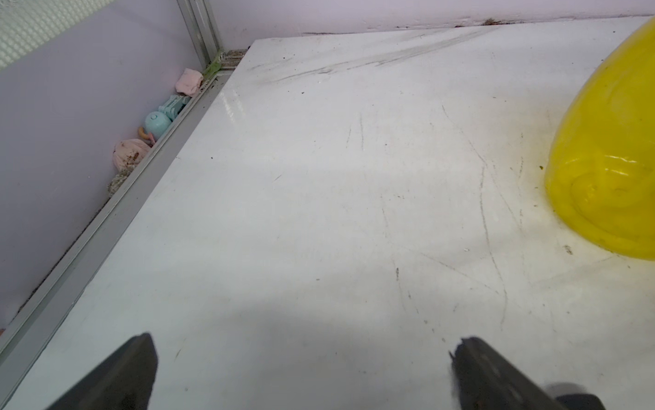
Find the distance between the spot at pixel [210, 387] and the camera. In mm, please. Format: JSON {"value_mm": 163}
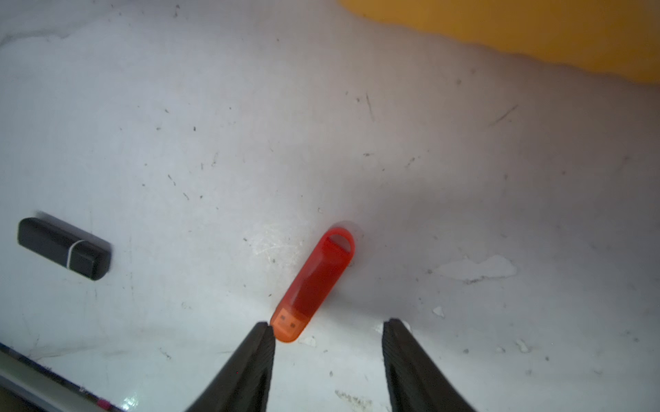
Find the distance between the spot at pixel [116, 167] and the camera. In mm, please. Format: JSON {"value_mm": 129}
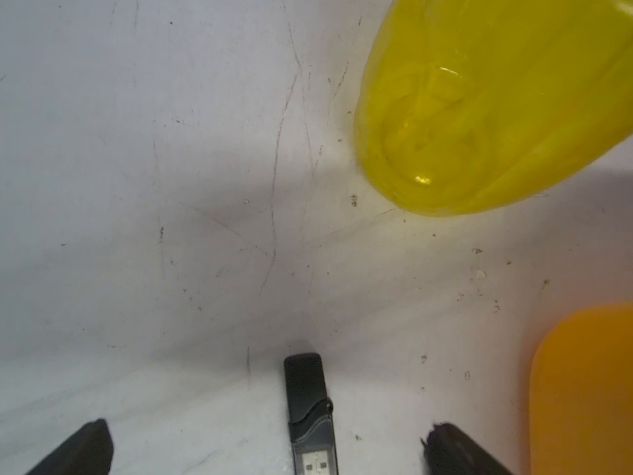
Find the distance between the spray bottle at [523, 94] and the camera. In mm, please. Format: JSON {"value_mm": 100}
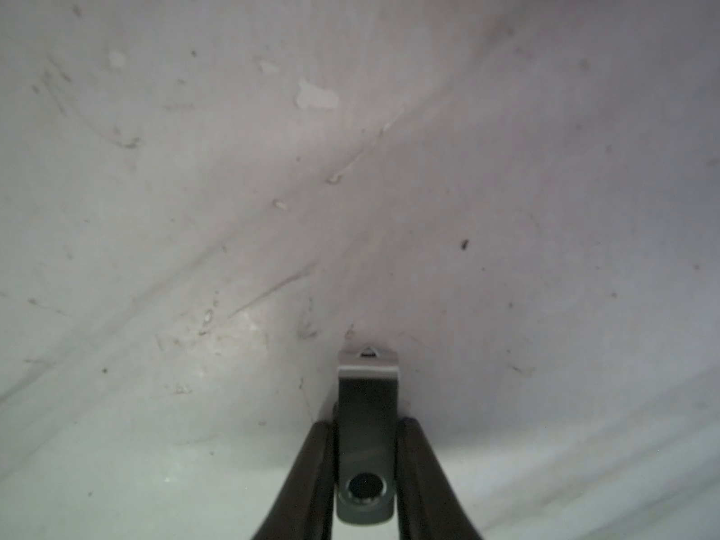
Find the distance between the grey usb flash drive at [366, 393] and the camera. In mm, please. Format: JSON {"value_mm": 83}
